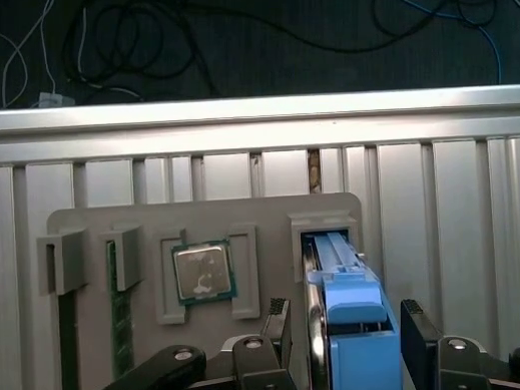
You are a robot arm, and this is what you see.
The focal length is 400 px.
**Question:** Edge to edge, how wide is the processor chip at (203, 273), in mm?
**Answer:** I'd say 36 millimeters.

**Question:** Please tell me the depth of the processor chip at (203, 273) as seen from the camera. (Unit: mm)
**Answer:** I'd estimate 249 millimeters.

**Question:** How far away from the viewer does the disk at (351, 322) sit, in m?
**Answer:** Roughly 0.118 meters from the viewpoint.

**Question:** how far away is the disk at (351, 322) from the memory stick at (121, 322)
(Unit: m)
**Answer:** Estimated: 0.188 meters.

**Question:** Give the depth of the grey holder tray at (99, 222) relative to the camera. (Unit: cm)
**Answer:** Its depth is about 25.8 centimeters.

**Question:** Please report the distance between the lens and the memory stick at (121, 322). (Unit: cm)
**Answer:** I'd estimate 24.3 centimeters.

